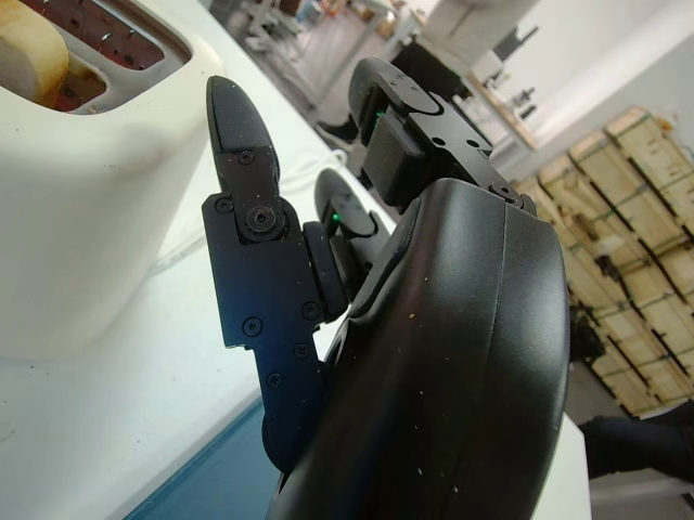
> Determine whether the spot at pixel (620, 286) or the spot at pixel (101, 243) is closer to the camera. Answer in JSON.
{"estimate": "spot at pixel (101, 243)"}
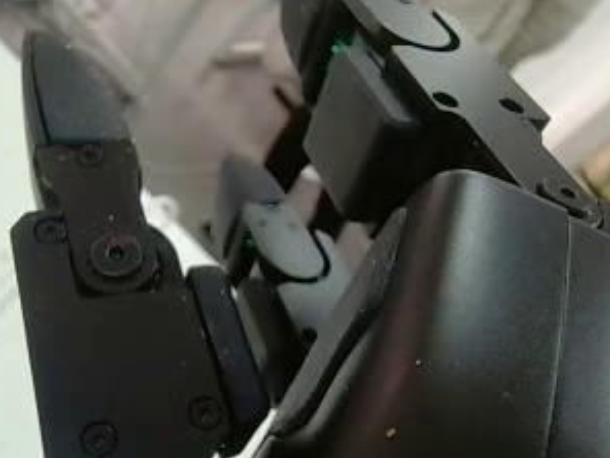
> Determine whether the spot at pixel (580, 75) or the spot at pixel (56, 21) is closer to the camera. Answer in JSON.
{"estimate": "spot at pixel (56, 21)"}
